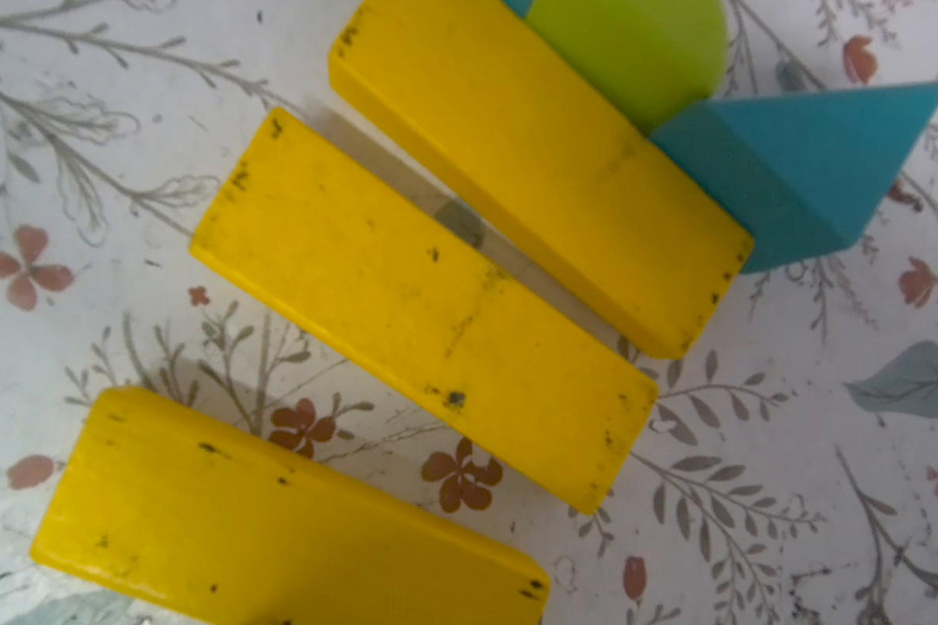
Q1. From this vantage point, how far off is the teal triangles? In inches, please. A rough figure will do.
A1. Around 4 inches

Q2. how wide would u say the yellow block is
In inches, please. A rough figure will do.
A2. Around 1 inch

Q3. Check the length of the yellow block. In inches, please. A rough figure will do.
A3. Around 4 inches

